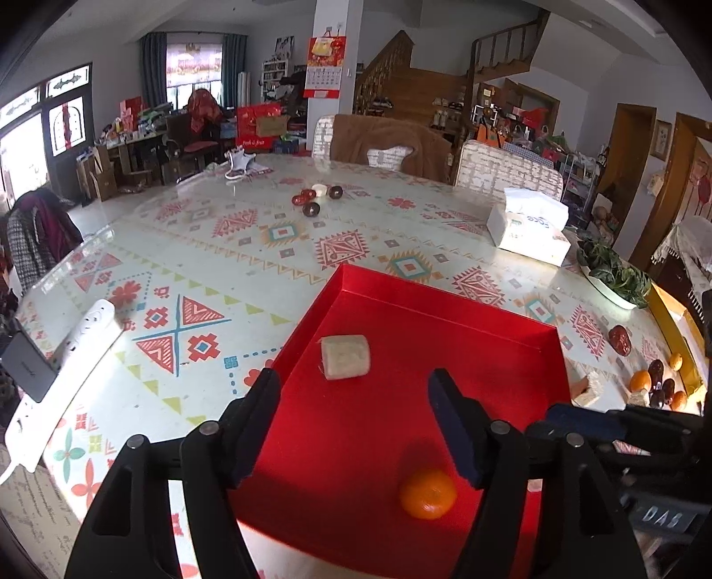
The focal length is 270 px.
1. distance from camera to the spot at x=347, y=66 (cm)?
184.4 centimetres.
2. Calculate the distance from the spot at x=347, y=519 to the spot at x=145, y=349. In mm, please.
That's roughly 229 millimetres.
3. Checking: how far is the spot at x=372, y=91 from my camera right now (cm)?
Around 290.3 centimetres.
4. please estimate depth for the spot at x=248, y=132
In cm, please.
Approximately 217.2 centimetres.
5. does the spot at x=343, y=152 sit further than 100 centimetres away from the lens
No
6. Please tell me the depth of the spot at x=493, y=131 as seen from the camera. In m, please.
It's about 2.014 metres away.
